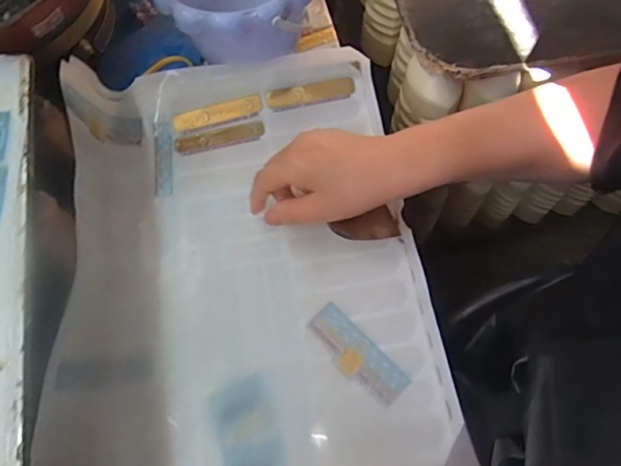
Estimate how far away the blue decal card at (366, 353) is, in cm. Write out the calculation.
Endpoints: (315, 316), (398, 396)
Real size ≈ 9.8 cm
Size in the image = √((398 - 315)² + (396 - 316)²) = 115 px
Focal length ≈ 480 px
Distance from the camera = focal length · real size / size in the image = 480 · 9.8 / 115 = 40.9 cm
